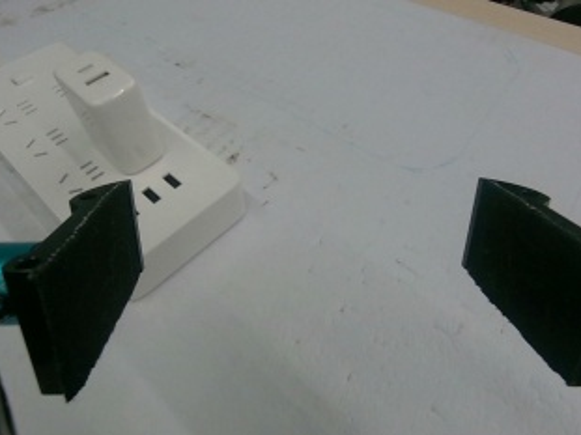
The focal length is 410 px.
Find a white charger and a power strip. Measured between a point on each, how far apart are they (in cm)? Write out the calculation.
White charger: pixel (101, 88), depth ≈ 19.2 cm
Power strip: pixel (14, 103), depth ≈ 26.9 cm
Offset across the image ≈ 9.3 cm
Depth offset = 26.9 - 19.2 = 7.7 cm
Straight-line distance = sqrt(offset across the image^2 + depth offset^2) = sqrt(9.3^2 + 7.7^2) = 12.1 cm
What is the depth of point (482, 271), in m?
0.096
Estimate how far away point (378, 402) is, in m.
0.180
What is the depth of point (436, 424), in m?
0.174
